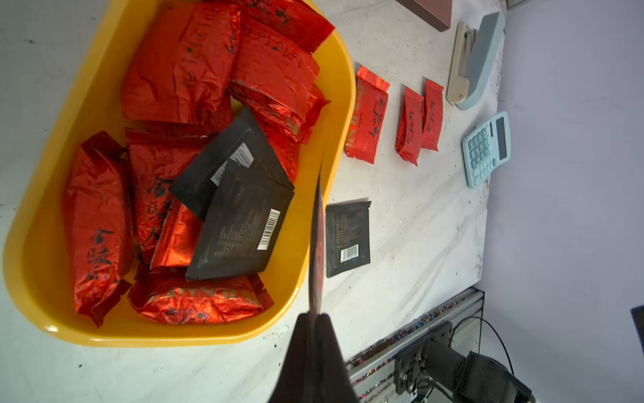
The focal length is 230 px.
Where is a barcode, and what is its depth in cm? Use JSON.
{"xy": [273, 214], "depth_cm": 20.1}
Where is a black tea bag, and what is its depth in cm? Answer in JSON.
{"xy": [249, 205], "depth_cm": 17.2}
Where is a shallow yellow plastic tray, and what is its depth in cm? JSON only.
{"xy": [48, 298], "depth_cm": 10.9}
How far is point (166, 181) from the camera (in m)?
0.145
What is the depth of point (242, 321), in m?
0.171
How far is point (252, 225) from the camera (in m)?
0.179
